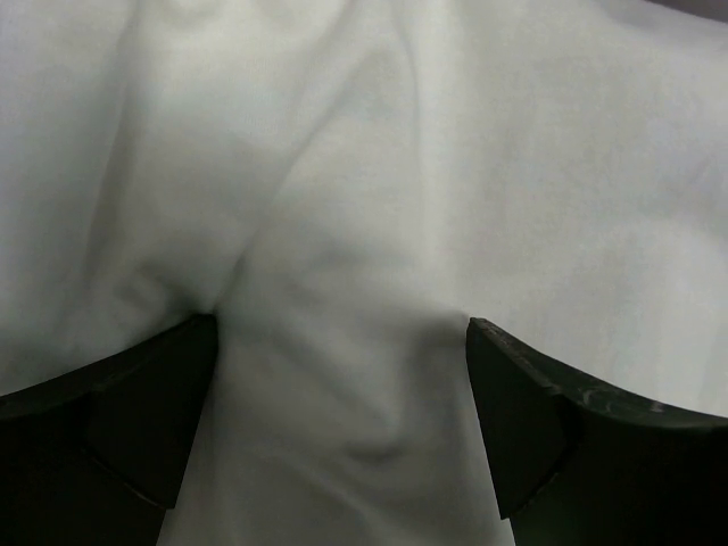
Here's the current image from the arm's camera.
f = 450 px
Estimate depth: the point at x=262, y=250. Answer in a sentence.
=> The z-distance from the camera to the point at x=262, y=250 is 13.8 centimeters.
How far does the point at x=297, y=157 lie from the point of view of this shot? Answer in a sentence.
=> The camera is separated from the point at x=297, y=157 by 13.8 centimeters.
I need to know: is the point at x=166, y=205 over 7 centimeters from the camera?
=> yes
What is the depth value of the point at x=204, y=181? Answer in a sentence.
=> The distance between the lens and the point at x=204, y=181 is 13.1 centimeters.
